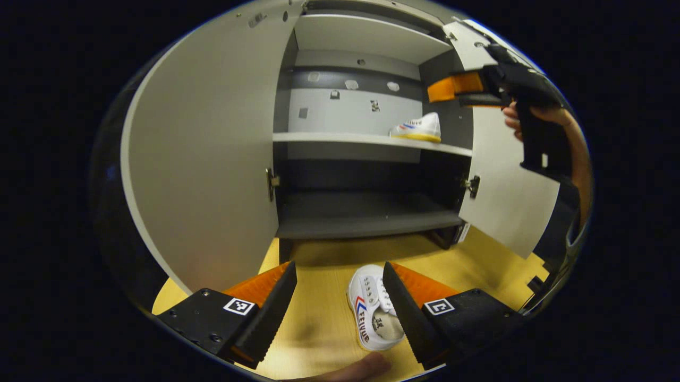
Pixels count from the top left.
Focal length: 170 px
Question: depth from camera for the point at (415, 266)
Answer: ~38.0 centimetres

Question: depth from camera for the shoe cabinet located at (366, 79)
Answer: ~47.9 centimetres

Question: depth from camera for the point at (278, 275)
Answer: ~11.2 centimetres

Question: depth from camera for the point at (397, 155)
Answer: ~58.8 centimetres

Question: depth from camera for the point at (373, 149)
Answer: ~57.0 centimetres

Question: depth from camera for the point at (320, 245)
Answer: ~46.6 centimetres

